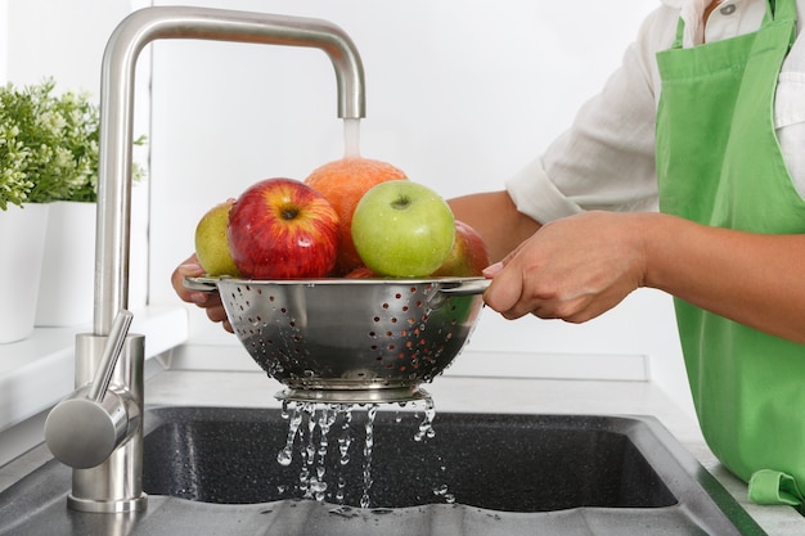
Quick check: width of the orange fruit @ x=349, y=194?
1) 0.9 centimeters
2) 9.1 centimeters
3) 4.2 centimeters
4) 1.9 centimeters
2) 9.1 centimeters
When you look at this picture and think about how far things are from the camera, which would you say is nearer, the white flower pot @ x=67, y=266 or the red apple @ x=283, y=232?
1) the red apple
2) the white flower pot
1) the red apple
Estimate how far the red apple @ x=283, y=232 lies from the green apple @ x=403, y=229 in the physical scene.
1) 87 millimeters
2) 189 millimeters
1) 87 millimeters
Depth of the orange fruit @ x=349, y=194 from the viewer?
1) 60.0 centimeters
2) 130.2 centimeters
2) 130.2 centimeters
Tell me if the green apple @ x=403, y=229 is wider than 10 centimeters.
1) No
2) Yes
1) No
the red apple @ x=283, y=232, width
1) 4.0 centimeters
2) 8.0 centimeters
2) 8.0 centimeters
